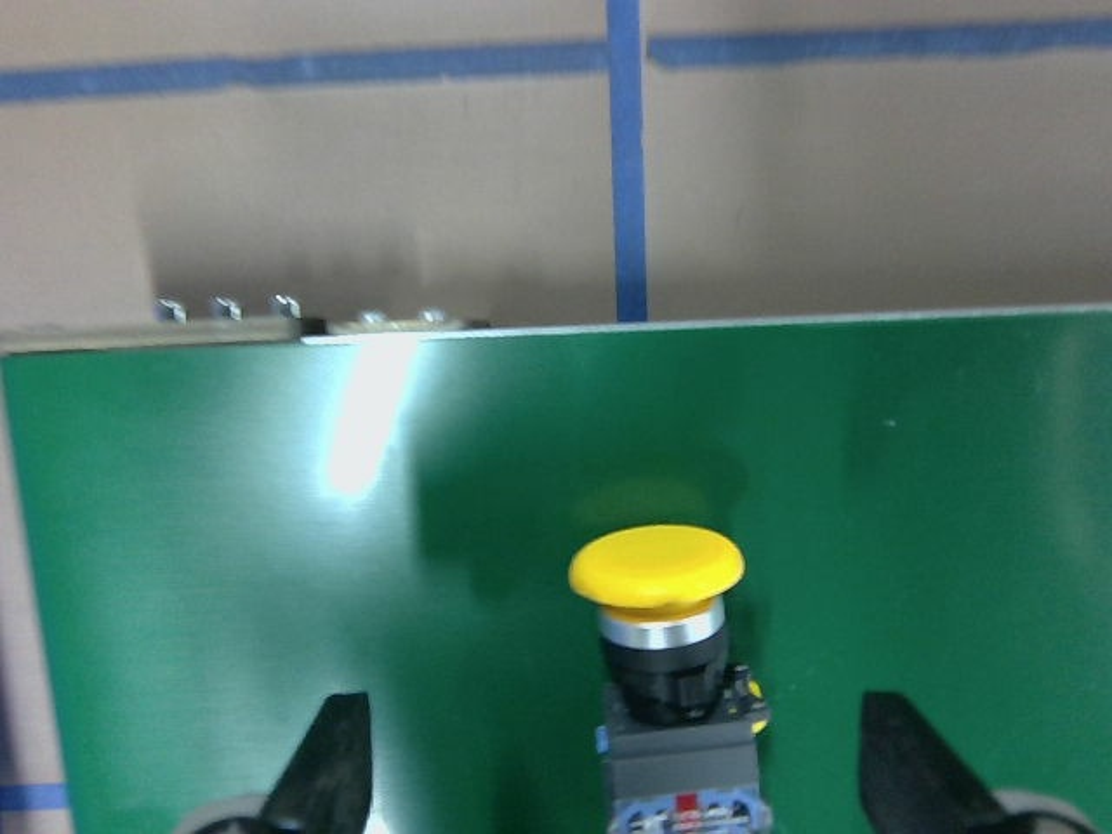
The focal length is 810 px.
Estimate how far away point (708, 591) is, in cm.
17.8
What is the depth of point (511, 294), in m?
0.261
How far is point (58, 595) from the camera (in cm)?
20.4
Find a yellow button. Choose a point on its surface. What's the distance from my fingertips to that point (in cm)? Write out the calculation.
Where the fingertips would meet: pixel (623, 709), depth ≈ 16.0 cm
Yellow button: pixel (662, 569), depth ≈ 18.0 cm
Forward = object depth - fingertip depth = 18.0 - 16.0 = 2.0 cm
Right of the fingertips ≈ 1.0 cm
Down from the fingertips ≈ -2.4 cm
Distance = sqrt(forward^2 + right^2 + down^2) = sqrt(2.0^2 + 1.0^2 + (-2.4)^2) = 3.3 cm
